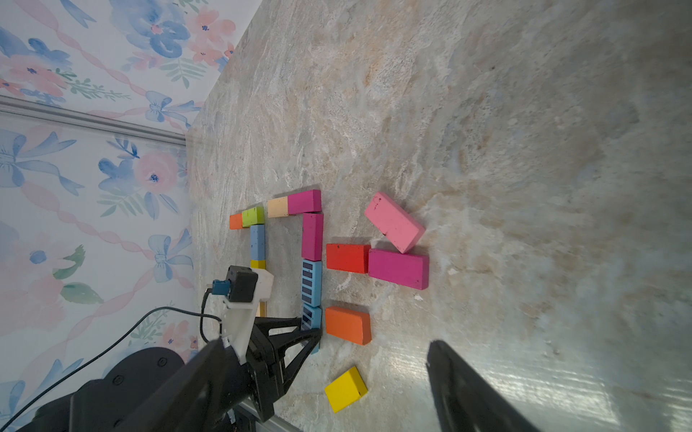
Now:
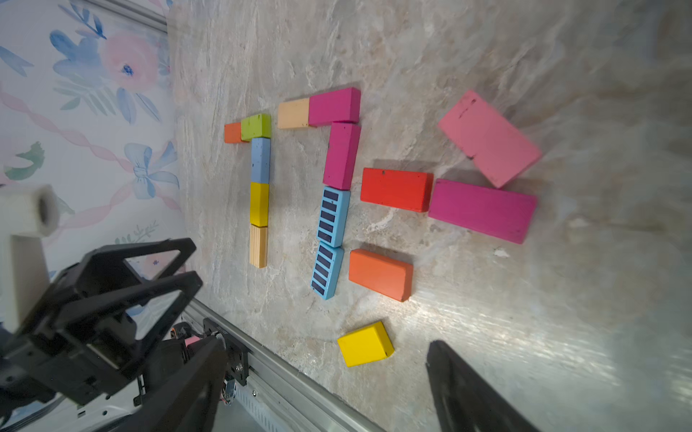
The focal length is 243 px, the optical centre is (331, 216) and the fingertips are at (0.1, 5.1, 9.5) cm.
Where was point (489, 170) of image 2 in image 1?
[396, 242]
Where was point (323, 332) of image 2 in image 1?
[315, 385]
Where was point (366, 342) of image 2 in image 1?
[343, 385]
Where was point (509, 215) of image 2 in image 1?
[412, 271]
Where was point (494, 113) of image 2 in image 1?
[393, 205]
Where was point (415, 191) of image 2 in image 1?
[359, 258]
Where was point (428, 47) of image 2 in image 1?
[355, 164]
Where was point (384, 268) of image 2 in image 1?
[350, 319]
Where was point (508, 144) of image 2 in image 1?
[402, 224]
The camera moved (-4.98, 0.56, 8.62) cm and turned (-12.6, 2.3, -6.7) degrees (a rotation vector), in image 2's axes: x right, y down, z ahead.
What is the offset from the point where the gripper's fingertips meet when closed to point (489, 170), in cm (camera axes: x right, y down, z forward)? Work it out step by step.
Same point in image 1: (396, 242)
Lens distortion: small
Corrected for the turn = (396, 242) rotated by (12.6, -2.3, 6.7) degrees = (385, 195)
Disparity in x = 385 − 489 = -104 px
Pixels from centre = 385 − 331 = 54 px
Depth = (focal length × move right − pixels from centre × move ahead) ÷ disparity = (243 × (-4.98) − 54 × 8.62) ÷ (-104) = (-1210.14 − 465.48) ÷ (-104) = -1675.62 ÷ (-104) = 16.1 cm
Right of the camera ≈ 10.6 cm
Down from the camera ≈ -2.9 cm
From the fingertips = (right, down, depth) − fingertips = (10.6, -2.9, 16.1) − (0.1, 5.1, 9.5) = (10.5, -8.0, 6.6) cm
Would closing now pinch that exact spot? no
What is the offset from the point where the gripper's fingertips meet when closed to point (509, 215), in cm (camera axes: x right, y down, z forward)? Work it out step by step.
Same point in image 1: (412, 271)
Lens distortion: small
Corrected for the turn = (412, 271) rotated by (12.6, -2.3, 6.7) degrees = (396, 225)
Disparity in x = 396 − 509 = -113 px
Pixels from centre = 396 − 331 = 65 px
Depth = (focal length × move right − pixels from centre × move ahead) ÷ disparity = (243 × (-4.98) − 65 × 8.62) ÷ (-113) = (-1210.14 − 560.3) ÷ (-113) = -1770.44 ÷ (-113) = 15.7 cm
Right of the camera = (x − centre x) × depth ÷ focal length = (509 − 331) × 15.7 ÷ 243 = 11.5 cm
Down from the camera = (y − centre y) × depth ÷ focal length = (215 − 216) × 15.7 ÷ 243 = -0.1 cm
From the fingertips = (right, down, depth) − fingertips = (11.5, -0.1, 15.7) − (0.1, 5.1, 9.5) = (11.4, -5.2, 6.2) cm
Would closing now pinch that exact spot? no
